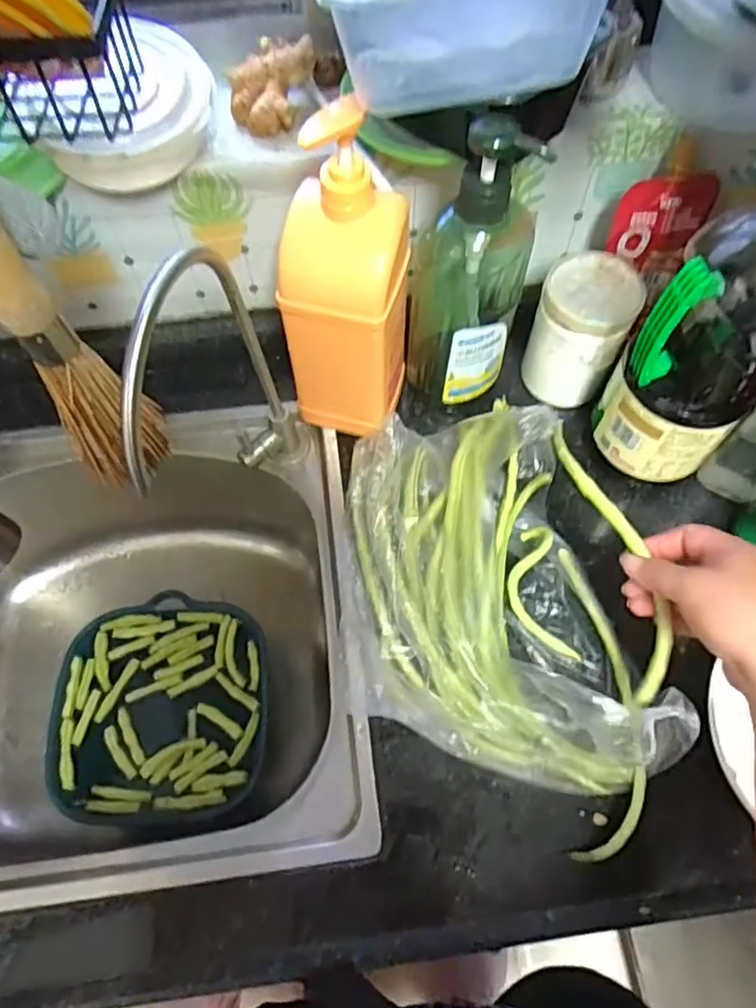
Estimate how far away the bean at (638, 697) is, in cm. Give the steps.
Opposite edges: (561, 428), (580, 862)
Physical size ≈ 30.6 cm
Apparent size = √((580 − 561)² + (862 − 428)²) = 434 px
Focal length ≈ 640 px
Distance = focal length × physical size ÷ apparent size = 640 × 30.6 ÷ 434 = 45.1 cm
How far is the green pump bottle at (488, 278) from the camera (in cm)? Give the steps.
Opposite edges: (511, 113), (433, 406)
Physical size ≈ 24.2 cm
Apparent size = √((511 − 433)² + (406 − 113)²) = 303 px
Distance = focal length × physical size ÷ apparent size = 640 × 24.2 ÷ 303 = 51.1 cm
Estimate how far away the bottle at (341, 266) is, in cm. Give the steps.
Opposite edges: (354, 95), (337, 432)
Physical size ≈ 26.6 cm
Apparent size = √((354 − 337)² + (432 − 95)²) = 337 px
Distance = focal length × physical size ÷ apparent size = 640 × 26.6 ÷ 337 = 50.5 cm
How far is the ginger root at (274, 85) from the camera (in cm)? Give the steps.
Opposite edges: (270, 40), (270, 139)
Physical size ≈ 7.5 cm
Apparent size = 139 − 40 = 99 px
Distance = focal length × physical size ÷ apparent size = 640 × 7.5 ÷ 99 = 48.5 cm
